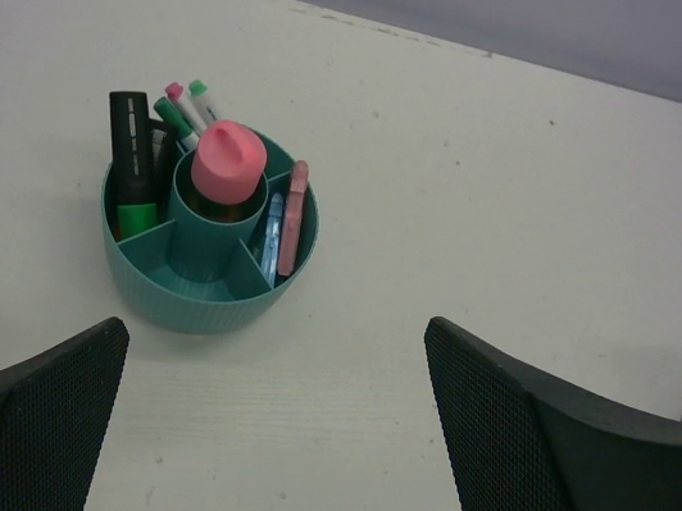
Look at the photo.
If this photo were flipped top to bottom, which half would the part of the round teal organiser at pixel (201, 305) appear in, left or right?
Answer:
Left.
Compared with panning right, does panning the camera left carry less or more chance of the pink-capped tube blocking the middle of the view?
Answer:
More.
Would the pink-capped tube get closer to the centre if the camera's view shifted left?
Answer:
Yes.
